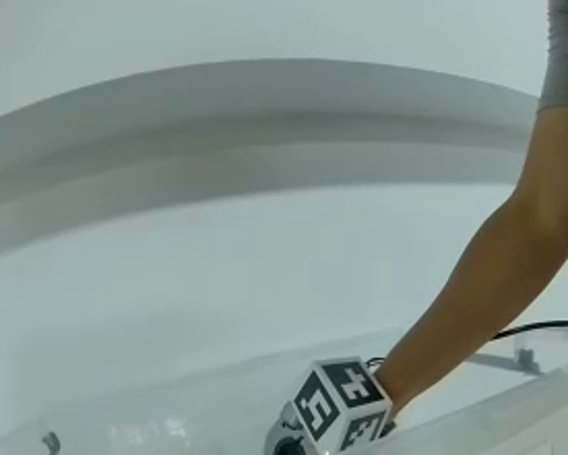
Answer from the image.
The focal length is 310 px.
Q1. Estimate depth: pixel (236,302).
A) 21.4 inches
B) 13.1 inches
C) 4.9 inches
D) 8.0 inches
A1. A

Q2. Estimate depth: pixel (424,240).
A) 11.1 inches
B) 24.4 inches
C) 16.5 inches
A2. B

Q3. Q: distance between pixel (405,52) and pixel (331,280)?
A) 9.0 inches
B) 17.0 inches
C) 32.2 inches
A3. B

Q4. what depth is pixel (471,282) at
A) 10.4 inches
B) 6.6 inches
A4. A

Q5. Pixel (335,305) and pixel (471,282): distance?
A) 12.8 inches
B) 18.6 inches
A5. A

